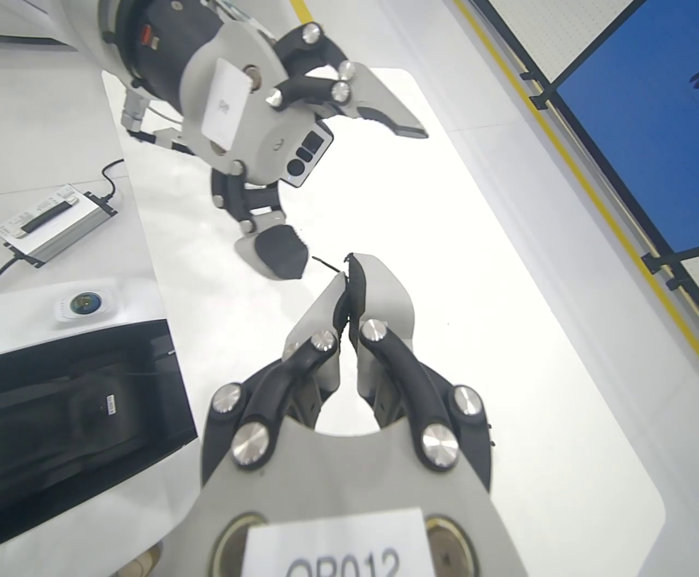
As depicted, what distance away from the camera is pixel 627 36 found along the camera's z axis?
55.37 inches

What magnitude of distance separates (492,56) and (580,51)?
54.9 cm

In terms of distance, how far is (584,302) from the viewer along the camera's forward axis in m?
1.364

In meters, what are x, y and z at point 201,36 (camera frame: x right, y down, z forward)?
(-0.076, -0.118, 0.118)

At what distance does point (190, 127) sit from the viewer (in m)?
0.135

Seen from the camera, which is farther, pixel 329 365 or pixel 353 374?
pixel 353 374

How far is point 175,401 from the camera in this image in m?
0.584

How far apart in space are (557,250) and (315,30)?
5.853 ft

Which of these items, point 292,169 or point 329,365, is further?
point 292,169

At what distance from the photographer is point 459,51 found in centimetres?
179.8

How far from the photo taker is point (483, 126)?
5.293ft

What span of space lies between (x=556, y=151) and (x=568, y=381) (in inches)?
77.53

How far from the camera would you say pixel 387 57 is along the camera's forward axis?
158.0 centimetres

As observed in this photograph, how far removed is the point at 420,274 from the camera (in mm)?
408

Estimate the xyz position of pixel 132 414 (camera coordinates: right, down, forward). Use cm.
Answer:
(-50.5, 31.4, 54.7)

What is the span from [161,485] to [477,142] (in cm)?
215.1

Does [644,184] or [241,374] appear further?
[644,184]
